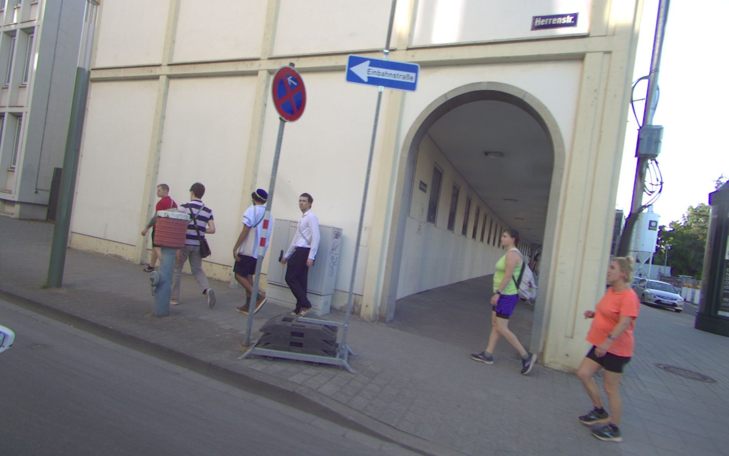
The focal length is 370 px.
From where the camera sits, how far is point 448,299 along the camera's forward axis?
9.60 metres

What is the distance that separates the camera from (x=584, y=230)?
498 centimetres

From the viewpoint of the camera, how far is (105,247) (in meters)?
8.91

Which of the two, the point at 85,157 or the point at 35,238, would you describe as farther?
the point at 35,238

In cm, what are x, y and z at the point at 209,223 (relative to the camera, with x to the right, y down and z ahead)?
(-238, -21, 566)

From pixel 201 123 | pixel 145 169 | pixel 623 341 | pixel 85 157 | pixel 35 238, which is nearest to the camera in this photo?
pixel 623 341

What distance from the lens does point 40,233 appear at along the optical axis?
1193 centimetres

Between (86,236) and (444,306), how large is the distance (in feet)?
28.9

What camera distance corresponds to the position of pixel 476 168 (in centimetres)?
1158

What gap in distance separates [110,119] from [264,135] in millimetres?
4712

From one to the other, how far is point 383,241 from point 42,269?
6430mm

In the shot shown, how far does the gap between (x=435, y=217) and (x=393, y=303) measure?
492 cm

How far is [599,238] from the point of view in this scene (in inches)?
192

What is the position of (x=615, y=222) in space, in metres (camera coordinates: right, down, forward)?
(3.25, -0.20, 4.88)

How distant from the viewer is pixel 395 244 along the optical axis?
6.04 metres

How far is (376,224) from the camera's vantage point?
242 inches

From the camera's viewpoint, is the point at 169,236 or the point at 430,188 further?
the point at 430,188

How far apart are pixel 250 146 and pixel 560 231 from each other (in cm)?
555

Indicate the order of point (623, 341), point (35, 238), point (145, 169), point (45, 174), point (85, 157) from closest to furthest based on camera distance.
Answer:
point (623, 341)
point (145, 169)
point (85, 157)
point (35, 238)
point (45, 174)

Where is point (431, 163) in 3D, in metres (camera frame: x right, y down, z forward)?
(1.64, -1.81, 9.45)

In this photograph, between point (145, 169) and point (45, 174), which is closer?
point (145, 169)

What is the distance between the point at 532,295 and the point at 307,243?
3.16 metres

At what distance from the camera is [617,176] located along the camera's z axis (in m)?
4.92
